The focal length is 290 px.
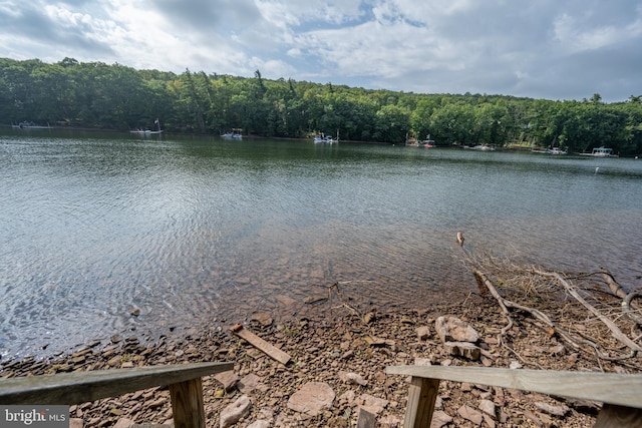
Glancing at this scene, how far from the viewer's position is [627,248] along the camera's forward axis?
1212cm

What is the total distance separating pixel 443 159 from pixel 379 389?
49.3 m

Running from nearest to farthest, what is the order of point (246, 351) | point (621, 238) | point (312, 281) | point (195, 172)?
point (246, 351), point (312, 281), point (621, 238), point (195, 172)

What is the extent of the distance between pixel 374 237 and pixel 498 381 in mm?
11080

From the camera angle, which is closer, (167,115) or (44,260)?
(44,260)

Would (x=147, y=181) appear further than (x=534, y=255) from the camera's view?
Yes

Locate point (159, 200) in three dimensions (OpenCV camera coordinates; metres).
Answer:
(-8.84, -0.72, 15.80)

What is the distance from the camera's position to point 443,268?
9672mm

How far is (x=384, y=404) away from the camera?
4.20 meters

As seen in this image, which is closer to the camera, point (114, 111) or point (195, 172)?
point (195, 172)

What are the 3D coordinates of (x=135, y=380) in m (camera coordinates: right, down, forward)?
(-0.88, 0.79, 1.37)

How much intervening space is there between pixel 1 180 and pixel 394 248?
24.3m

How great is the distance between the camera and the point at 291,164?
32906 millimetres

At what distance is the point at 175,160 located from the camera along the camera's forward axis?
101 feet

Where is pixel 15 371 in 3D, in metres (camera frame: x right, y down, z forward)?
(-5.46, 2.81, 5.14)

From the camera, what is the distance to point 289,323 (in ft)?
21.5

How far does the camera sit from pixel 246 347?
224 inches

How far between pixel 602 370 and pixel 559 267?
6.22m

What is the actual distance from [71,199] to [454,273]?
61.1 feet

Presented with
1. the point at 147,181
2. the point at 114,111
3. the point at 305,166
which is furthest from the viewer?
the point at 114,111

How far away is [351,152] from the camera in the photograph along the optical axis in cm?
5278

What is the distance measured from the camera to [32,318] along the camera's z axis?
260 inches

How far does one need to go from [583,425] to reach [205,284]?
8077 mm
